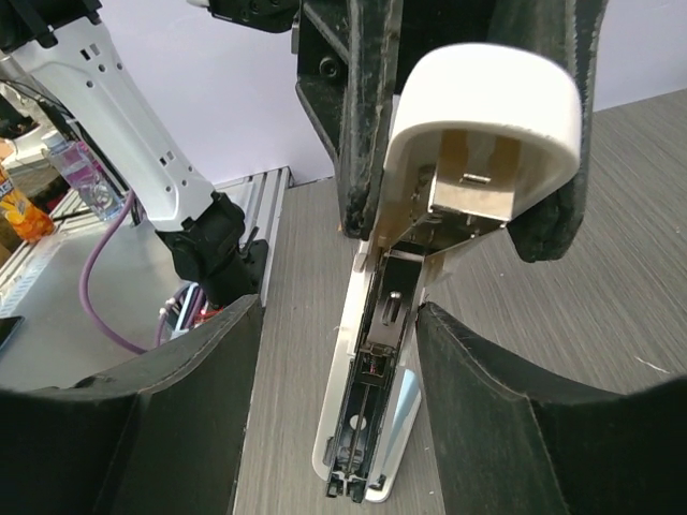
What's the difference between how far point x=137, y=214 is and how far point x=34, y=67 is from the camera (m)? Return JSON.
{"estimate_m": 0.433}
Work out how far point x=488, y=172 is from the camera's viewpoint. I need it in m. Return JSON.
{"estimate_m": 0.072}
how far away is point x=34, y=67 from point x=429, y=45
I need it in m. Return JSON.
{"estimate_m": 0.353}
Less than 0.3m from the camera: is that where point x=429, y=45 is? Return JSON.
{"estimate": true}
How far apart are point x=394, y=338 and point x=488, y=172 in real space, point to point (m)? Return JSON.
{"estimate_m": 0.081}
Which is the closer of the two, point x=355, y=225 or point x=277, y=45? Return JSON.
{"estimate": "point x=355, y=225"}
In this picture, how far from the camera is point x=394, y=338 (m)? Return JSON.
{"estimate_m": 0.140}
